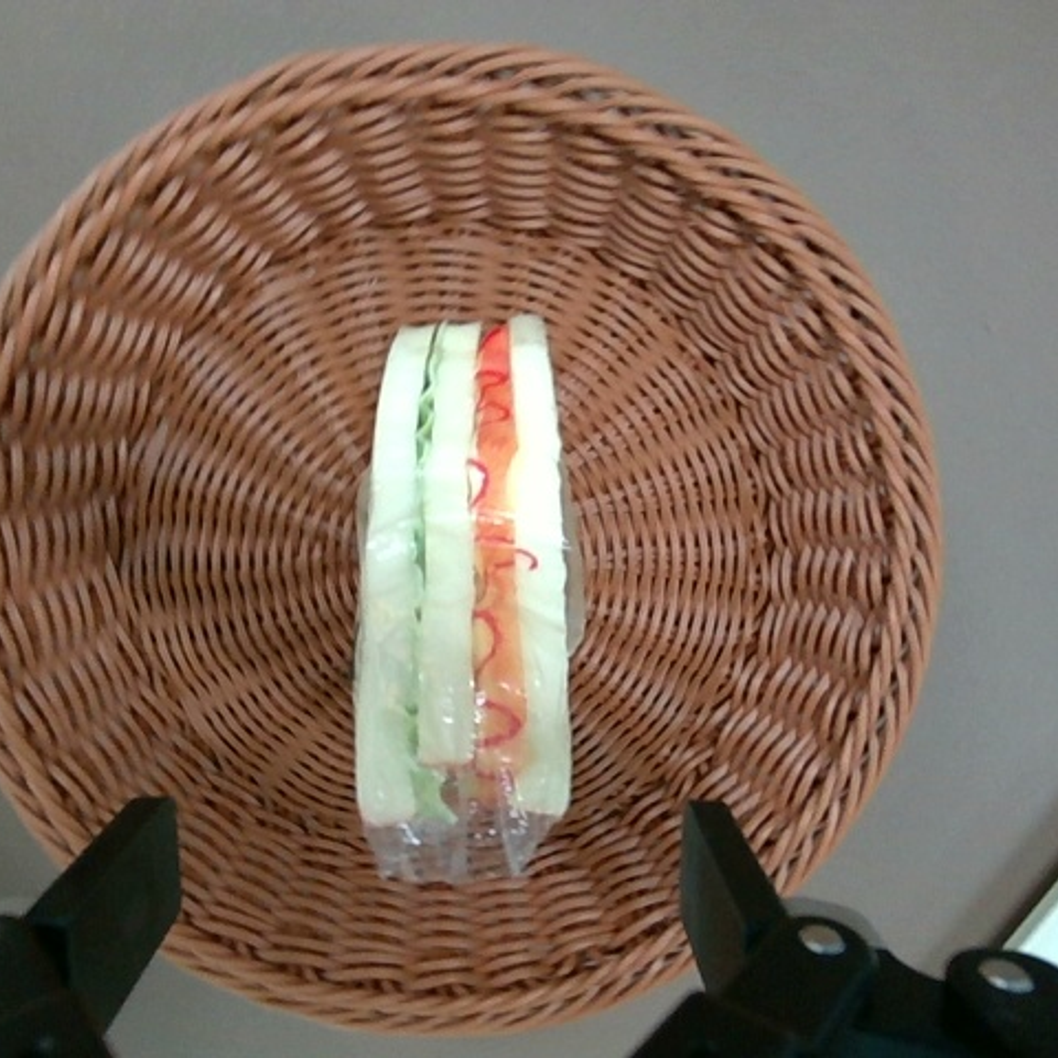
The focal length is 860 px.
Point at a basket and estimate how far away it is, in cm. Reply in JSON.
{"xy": [120, 441], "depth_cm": 27.9}
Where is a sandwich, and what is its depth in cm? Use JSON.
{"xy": [461, 598], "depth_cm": 19.9}
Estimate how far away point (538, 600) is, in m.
0.202
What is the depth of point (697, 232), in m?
0.248
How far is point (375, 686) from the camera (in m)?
0.192
